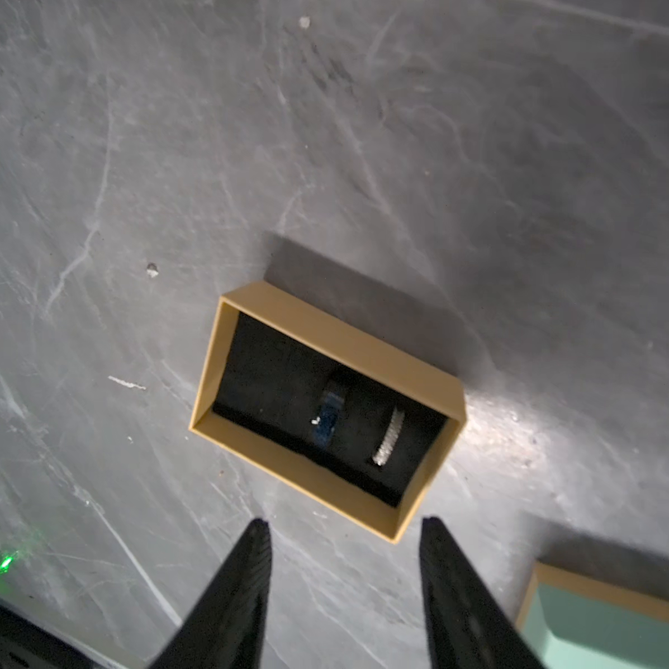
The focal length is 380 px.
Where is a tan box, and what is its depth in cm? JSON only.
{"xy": [364, 353], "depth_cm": 11.7}
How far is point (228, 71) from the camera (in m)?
0.117
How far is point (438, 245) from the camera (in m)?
0.115
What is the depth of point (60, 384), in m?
0.176
